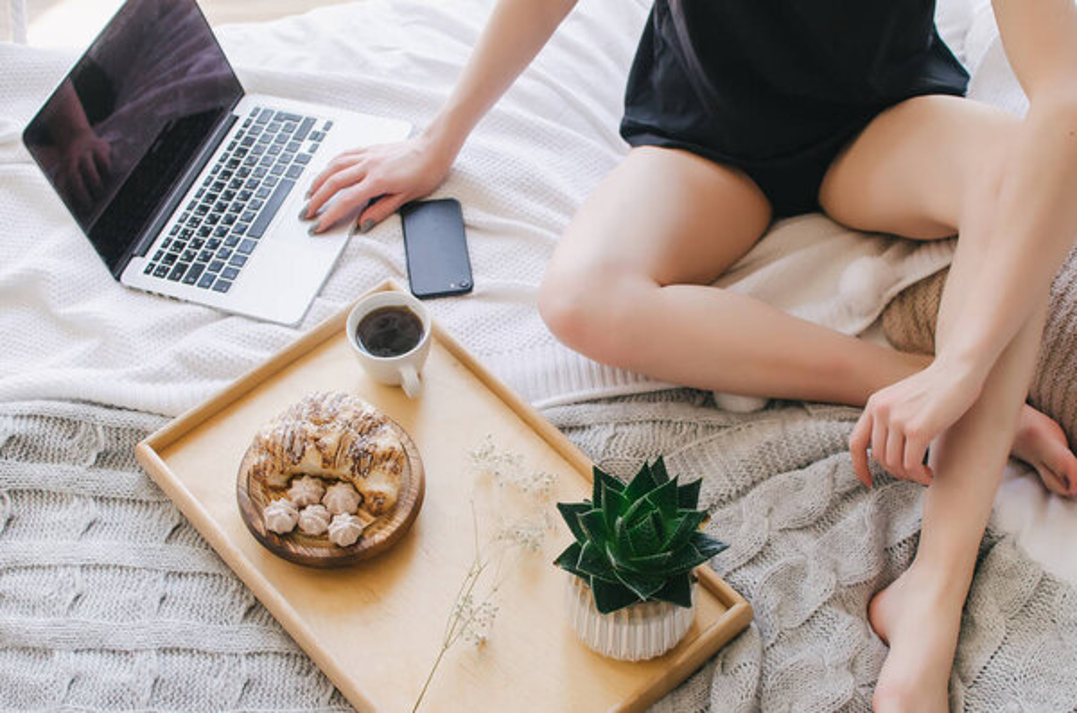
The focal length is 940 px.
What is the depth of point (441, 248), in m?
1.193
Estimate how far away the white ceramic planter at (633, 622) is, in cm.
79.2
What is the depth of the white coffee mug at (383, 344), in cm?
96.9
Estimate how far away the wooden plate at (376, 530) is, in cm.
86.2
